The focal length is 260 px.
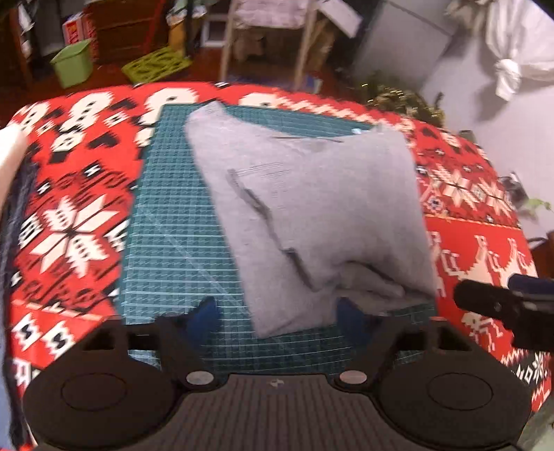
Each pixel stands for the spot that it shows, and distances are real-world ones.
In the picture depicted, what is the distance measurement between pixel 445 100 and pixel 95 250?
5.944ft

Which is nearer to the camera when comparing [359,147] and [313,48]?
[359,147]

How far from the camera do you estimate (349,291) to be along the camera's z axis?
20.3 centimetres

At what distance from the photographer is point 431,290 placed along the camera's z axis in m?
0.207

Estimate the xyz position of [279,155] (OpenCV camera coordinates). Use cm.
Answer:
(0.2, -7.0, 25.4)

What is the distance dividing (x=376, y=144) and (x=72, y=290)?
345 mm

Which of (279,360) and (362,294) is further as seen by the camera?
(362,294)

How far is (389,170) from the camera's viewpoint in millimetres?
258

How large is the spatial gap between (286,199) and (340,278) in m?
0.081

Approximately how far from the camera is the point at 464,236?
0.286 metres

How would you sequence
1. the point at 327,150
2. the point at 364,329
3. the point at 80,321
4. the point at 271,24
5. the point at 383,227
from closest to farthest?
the point at 364,329, the point at 80,321, the point at 383,227, the point at 327,150, the point at 271,24

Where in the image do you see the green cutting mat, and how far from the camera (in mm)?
[165, 242], 204 mm

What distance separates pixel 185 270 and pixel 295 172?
133 mm

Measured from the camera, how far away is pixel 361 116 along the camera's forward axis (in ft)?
1.183

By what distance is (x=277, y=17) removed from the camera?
29.00 inches

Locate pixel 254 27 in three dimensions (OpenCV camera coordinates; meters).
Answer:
(-0.125, -1.102, 1.134)

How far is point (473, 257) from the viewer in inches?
10.70

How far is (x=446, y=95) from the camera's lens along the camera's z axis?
1226mm
